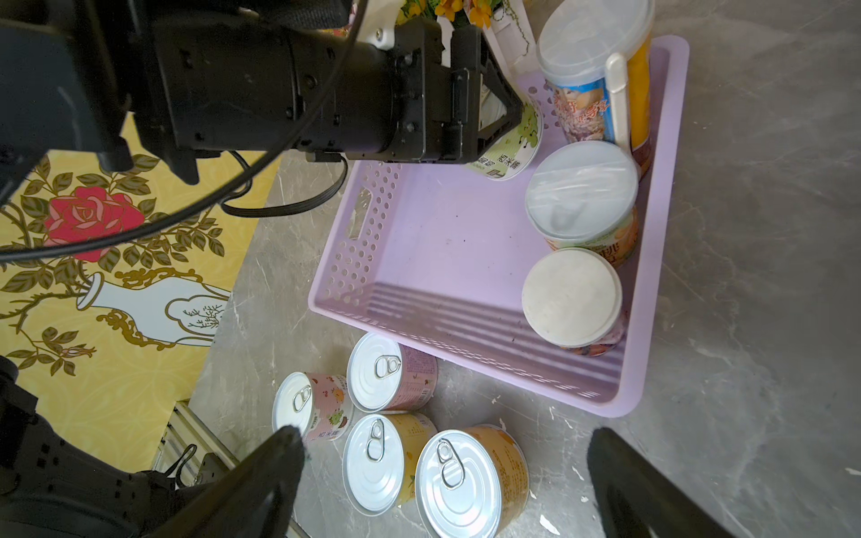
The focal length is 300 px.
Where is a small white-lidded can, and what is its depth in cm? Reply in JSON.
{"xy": [393, 374], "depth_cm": 29.5}
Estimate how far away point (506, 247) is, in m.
0.34
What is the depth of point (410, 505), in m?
0.31
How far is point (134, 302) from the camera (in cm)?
57.5
